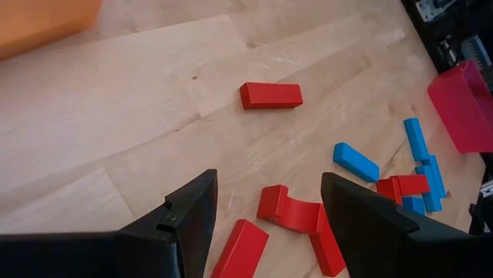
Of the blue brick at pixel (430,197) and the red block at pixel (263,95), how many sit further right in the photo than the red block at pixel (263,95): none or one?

one

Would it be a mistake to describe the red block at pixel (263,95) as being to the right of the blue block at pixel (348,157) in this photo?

yes

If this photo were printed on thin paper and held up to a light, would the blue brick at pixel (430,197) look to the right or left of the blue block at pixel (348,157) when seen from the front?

right

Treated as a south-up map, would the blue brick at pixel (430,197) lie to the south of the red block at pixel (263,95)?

no

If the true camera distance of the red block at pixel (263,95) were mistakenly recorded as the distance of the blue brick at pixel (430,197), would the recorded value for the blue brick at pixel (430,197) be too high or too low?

too low

